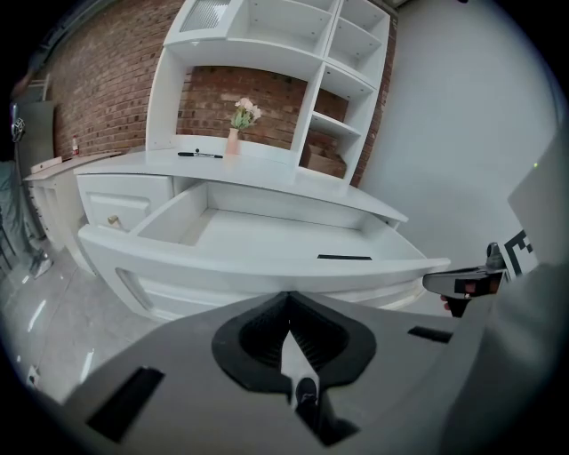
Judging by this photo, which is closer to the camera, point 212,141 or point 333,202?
point 333,202

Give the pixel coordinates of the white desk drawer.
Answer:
(249, 267)

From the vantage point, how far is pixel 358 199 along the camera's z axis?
33.0 cm

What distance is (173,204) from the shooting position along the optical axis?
18.1 centimetres

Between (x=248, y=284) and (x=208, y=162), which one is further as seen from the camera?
(x=208, y=162)

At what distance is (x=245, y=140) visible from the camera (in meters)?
0.716

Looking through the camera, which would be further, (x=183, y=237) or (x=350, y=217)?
(x=350, y=217)

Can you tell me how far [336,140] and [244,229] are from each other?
0.861 metres

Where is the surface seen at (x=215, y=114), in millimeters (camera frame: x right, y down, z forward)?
(-407, -652, 600)

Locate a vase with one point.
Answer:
(234, 140)

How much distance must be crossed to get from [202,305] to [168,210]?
0.509 ft

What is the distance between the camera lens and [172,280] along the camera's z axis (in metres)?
0.095

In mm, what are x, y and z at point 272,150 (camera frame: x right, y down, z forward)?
(-72, -422, 699)

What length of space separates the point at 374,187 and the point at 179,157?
104.6 cm

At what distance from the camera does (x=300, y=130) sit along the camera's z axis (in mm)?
530

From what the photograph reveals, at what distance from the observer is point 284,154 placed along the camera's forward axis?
28.26 inches

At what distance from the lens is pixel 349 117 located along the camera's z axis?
59.0cm

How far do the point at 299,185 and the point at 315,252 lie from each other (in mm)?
149

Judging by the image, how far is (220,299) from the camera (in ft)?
0.337
